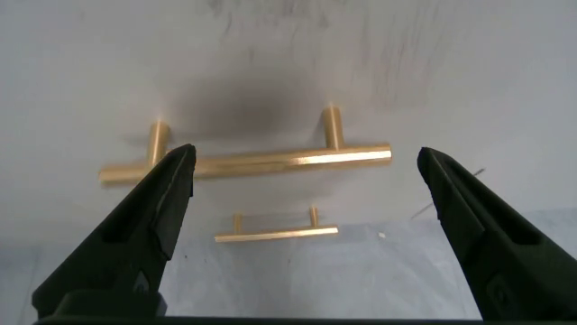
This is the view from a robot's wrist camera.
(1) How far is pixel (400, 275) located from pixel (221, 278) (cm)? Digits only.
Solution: 30.9
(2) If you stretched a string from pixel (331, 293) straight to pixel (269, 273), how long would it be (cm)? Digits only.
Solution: 11.1
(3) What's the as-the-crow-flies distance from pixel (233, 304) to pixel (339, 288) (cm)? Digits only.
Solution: 18.3
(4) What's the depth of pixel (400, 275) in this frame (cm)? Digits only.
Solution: 50.0
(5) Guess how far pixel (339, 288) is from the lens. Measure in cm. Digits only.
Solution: 49.8
